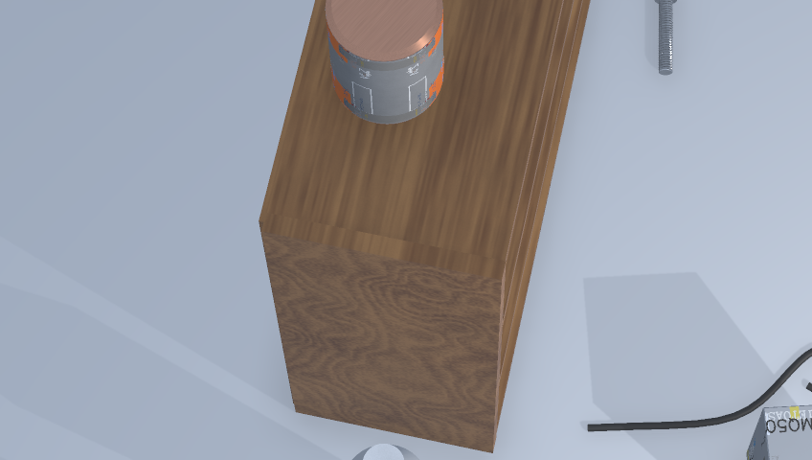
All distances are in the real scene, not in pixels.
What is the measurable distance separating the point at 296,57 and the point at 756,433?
1.658 ft

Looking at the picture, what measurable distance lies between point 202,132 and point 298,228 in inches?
19.13

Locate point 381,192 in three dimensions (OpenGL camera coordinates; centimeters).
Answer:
(-1.6, 2.5, -177.1)

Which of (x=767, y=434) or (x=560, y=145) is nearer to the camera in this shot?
(x=767, y=434)

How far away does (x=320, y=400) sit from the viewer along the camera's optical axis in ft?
6.887

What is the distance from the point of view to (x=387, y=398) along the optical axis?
6.740 ft

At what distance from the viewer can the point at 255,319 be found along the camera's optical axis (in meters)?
2.174

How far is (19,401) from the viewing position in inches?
84.79

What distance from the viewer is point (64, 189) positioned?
221.6 centimetres

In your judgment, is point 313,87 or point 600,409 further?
point 600,409

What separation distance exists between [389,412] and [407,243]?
357mm

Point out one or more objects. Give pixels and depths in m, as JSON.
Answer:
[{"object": "bolt", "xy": [665, 35], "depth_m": 2.240}]

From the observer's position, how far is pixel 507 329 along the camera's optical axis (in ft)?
6.611

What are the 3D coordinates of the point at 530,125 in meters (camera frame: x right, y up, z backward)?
(0.082, 0.069, -1.786)

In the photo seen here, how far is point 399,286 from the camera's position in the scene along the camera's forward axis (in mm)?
1804

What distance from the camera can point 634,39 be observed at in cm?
225.5

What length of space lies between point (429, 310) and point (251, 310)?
36.8 centimetres

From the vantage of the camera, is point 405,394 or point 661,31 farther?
point 661,31
